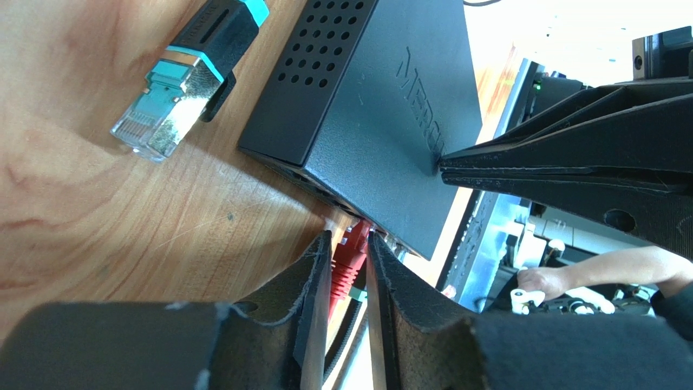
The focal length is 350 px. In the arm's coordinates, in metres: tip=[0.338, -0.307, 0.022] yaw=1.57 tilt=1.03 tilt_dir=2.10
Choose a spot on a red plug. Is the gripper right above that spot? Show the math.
Red plug: at (350, 252)
Where the gripper would land: (348, 242)
Error right in the image: about -0.003 m
Error up in the image: about -0.003 m
Image right, in the arm's axes = (cos(yaw), sin(yaw)) = (cos(1.57), sin(1.57)) = (0.001, 1.000)
Image up, in the arm's axes = (-sin(yaw), cos(yaw)) = (-1.000, 0.001)
Move = error right * image right + error up * image up = -0.003 * (0.001, 1.000) + (-0.003) * (-1.000, 0.001) = (0.003, -0.003) m
Target = tip + move = (0.338, -0.307) + (0.003, -0.003) = (0.341, -0.310) m
Distance to move = sqrt(0.003^2 + (-0.003)^2) = 0.004 m
Lined up (within 0.02 m)? 0.004 < 0.02, so yes
